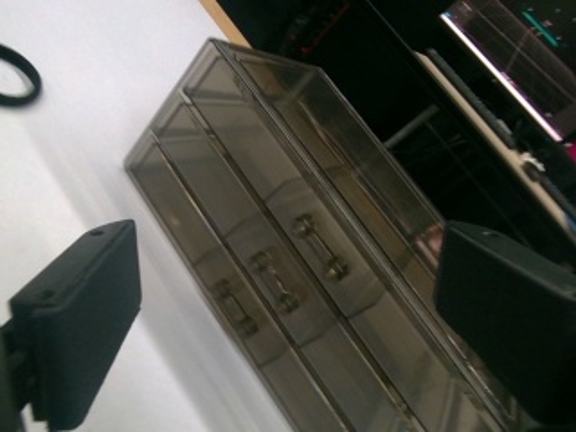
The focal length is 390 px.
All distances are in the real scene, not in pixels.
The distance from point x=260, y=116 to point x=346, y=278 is 8.9 cm.
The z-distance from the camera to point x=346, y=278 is 18.9 cm.
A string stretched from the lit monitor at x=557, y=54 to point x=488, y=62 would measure 20.0 cm.
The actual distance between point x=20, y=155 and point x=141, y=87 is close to 13.5 cm.
